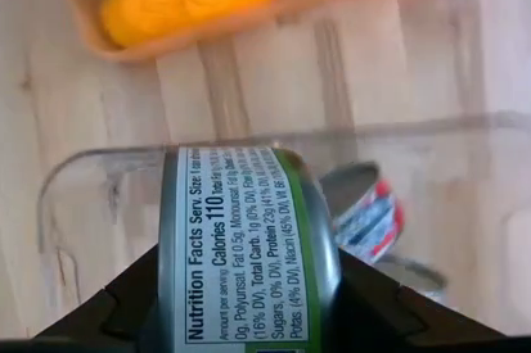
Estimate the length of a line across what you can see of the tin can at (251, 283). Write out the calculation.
True size ≈ 3.2 cm
Edges: (158, 283), (337, 283)
Size in the image = 337 - 158 = 179 px
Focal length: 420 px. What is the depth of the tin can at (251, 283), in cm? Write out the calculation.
Depth = focal length × true size / size in the image = 420 × 3.2 / 179 = 7.5 cm
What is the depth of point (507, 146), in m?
0.31
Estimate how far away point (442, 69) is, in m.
0.30
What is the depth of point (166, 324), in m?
0.07
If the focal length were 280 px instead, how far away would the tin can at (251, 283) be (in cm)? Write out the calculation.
Depth = focal length × true size / size in the image = 280 × 3.2 / 179 = 5.0 cm
